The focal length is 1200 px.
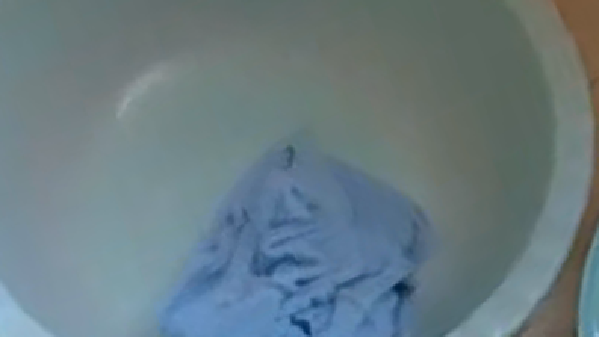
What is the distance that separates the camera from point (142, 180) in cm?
78.4

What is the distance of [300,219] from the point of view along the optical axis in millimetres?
694

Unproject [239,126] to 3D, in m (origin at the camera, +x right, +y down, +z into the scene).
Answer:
(-0.040, -0.029, 0.807)

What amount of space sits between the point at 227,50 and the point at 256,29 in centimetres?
2.4

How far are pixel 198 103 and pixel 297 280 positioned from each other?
0.18 meters

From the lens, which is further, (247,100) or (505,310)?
(247,100)

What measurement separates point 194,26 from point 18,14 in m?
0.12

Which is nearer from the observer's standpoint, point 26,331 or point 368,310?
point 26,331

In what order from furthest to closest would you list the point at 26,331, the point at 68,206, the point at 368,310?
the point at 68,206 > the point at 368,310 > the point at 26,331

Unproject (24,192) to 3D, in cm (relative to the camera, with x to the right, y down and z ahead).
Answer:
(-16.8, 1.5, 73.0)

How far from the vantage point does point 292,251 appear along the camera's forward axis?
2.255ft

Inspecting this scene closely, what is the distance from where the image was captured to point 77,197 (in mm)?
755

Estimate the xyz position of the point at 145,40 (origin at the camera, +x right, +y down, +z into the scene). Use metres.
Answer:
(-0.102, -0.085, 0.791)

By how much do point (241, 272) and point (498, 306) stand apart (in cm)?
15.4

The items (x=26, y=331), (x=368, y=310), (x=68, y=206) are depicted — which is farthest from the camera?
(x=68, y=206)

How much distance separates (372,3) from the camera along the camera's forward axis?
0.80 m

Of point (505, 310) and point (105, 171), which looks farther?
point (105, 171)

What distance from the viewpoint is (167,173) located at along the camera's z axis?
2.600ft

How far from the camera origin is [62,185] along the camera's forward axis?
29.54 inches

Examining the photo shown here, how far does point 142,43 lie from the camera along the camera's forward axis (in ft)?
2.59

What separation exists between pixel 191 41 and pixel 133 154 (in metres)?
0.09

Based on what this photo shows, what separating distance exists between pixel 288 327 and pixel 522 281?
0.13 m

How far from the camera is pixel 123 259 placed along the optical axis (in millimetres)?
757
